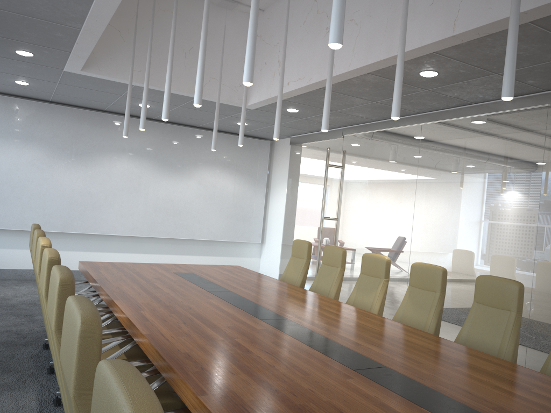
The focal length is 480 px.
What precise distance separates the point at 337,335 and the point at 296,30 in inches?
182

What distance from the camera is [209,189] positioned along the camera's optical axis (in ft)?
35.6

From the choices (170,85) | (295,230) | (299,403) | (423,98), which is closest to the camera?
(299,403)

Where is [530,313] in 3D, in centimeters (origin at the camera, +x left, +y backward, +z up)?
(-302, -564, -126)

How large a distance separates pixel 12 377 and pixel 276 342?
2840 mm

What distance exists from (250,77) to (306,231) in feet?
23.0

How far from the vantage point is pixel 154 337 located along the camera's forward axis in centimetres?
313

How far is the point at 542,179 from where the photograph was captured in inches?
222

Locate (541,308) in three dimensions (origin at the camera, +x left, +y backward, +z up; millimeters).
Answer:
(-3079, -5533, -1182)

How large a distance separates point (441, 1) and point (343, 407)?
374 cm

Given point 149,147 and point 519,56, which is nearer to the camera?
point 519,56

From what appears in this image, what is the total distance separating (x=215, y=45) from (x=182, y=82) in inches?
33.3

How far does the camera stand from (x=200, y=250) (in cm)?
1102

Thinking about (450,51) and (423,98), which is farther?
(423,98)

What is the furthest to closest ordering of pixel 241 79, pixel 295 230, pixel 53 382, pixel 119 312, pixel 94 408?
pixel 295 230 → pixel 241 79 → pixel 53 382 → pixel 119 312 → pixel 94 408

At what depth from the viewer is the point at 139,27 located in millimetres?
7055

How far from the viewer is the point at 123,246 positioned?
401 inches

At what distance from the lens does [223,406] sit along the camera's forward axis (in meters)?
2.16

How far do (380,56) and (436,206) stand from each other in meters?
2.81

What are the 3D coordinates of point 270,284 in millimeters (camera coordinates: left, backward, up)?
(56, -5825, -949)

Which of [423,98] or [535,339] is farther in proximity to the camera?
[423,98]

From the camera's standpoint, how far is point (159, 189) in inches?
405

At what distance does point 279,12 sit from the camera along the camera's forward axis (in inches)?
284
